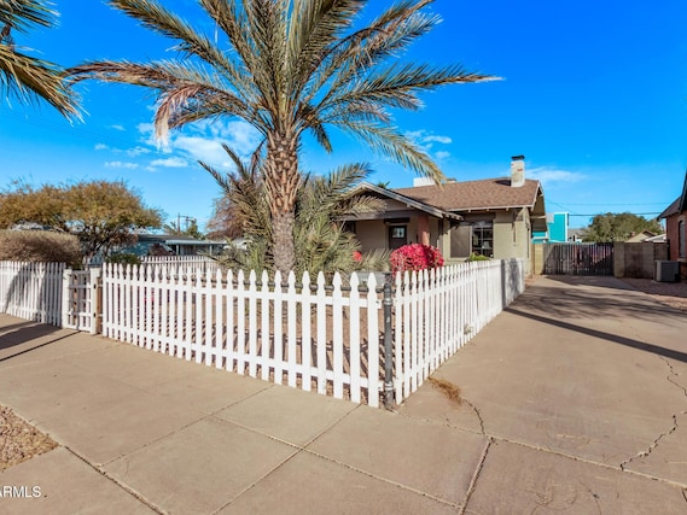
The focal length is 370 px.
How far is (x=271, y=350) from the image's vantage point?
5.20 m

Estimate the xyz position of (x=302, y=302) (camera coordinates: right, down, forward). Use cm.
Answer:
(-45, 48, 407)

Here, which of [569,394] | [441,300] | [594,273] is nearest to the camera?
[569,394]

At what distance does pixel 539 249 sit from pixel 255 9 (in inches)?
811

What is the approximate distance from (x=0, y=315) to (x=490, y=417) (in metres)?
10.0

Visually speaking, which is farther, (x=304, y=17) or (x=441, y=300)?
(x=304, y=17)

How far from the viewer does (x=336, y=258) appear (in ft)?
27.6

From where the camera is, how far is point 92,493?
233 centimetres

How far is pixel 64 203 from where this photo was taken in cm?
2007

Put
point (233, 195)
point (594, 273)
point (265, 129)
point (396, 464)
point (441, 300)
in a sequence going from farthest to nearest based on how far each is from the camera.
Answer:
1. point (594, 273)
2. point (233, 195)
3. point (265, 129)
4. point (441, 300)
5. point (396, 464)

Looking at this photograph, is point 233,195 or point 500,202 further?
point 500,202

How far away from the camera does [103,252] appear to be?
74.9ft

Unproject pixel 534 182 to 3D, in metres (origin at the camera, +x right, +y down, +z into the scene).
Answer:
(8.87, -3.49, 17.48)

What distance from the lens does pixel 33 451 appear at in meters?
2.76

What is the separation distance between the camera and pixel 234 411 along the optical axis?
11.3ft

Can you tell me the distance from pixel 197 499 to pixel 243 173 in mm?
7222

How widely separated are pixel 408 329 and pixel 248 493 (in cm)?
209

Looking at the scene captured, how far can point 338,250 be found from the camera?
28.0 feet

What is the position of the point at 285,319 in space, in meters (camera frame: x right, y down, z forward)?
(-1.11, 1.17, 7.15)

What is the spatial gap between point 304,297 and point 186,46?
527 centimetres

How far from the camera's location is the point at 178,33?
241 inches

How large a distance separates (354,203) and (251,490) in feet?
26.0

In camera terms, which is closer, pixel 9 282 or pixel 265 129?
pixel 265 129
